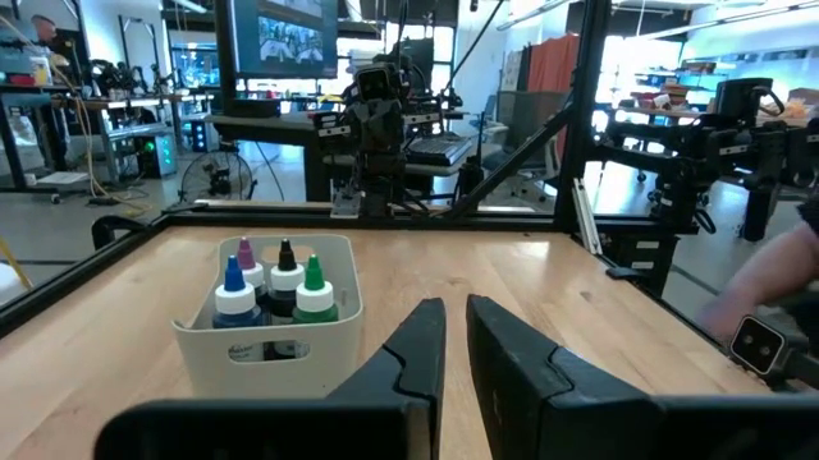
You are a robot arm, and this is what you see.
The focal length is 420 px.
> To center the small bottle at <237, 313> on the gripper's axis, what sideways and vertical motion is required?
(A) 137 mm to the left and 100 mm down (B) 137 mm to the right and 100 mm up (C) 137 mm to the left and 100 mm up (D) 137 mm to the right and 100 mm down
A
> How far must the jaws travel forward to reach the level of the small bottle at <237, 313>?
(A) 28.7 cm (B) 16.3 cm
B
